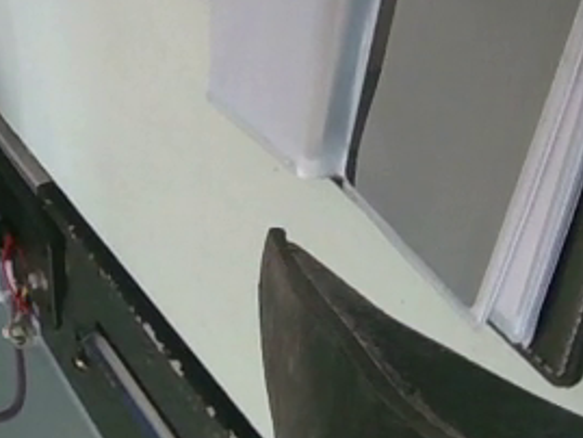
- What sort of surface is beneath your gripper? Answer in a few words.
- A smooth, pale tabletop
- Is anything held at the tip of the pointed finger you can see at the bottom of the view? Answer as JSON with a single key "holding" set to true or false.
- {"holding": false}
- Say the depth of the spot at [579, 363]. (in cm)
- 21.4 centimeters.
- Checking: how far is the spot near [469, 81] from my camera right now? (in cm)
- 20.8 centimeters.
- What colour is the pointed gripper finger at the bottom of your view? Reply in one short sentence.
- The pointed gripper finger is dark grey, almost black.
